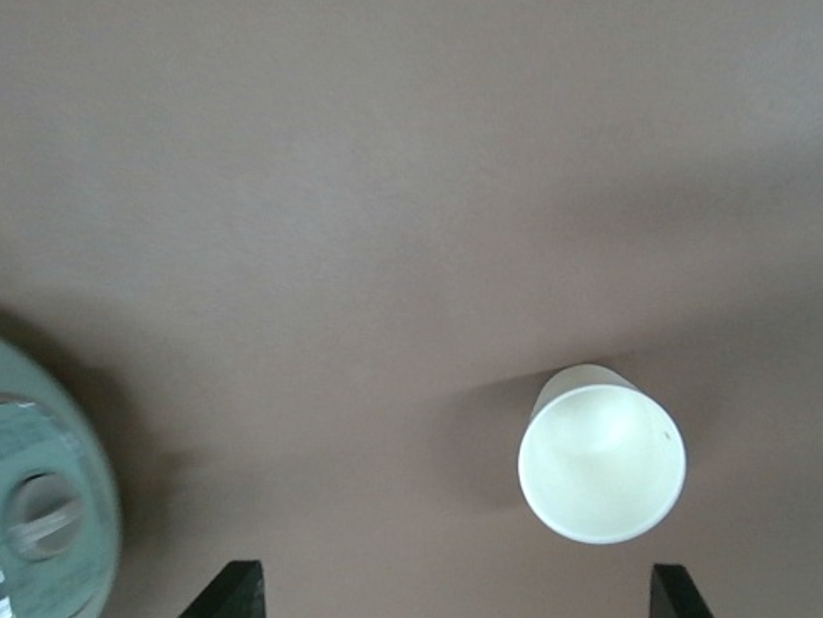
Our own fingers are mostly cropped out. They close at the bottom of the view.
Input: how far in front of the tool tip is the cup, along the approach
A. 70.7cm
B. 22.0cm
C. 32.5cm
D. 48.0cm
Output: B
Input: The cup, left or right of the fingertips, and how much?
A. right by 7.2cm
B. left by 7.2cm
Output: A
